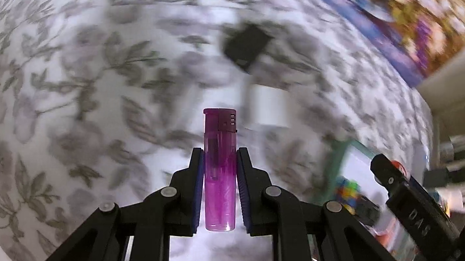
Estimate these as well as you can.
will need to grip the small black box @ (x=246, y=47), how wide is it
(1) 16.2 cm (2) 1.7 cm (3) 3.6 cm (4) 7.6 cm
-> (3) 3.6 cm
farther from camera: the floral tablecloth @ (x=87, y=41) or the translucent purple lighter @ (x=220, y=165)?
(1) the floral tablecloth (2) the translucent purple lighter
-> (1) the floral tablecloth
